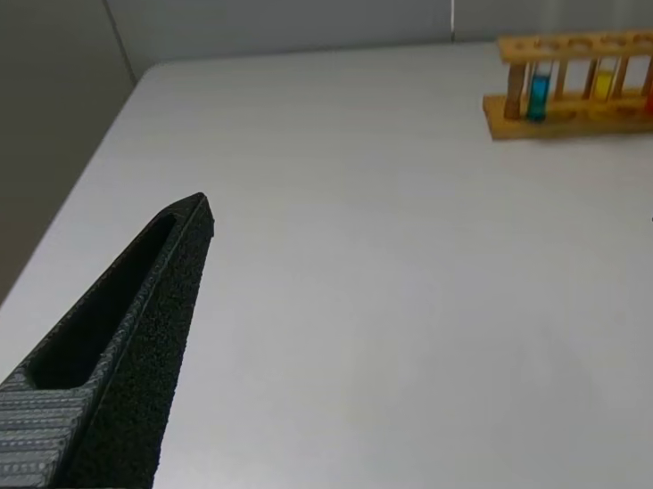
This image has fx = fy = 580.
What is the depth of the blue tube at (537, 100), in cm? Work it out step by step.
True size ≈ 4.5 cm
Edges: (535, 121), (540, 73)
Apparent size = √((540 − 535)² + (121 − 73)²) = 48 px
Depth = focal length × true size / apparent size = 580 × 4.5 / 48 = 54.4 cm
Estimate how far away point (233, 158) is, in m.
0.54
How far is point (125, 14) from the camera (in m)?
0.68
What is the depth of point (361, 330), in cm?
38.4
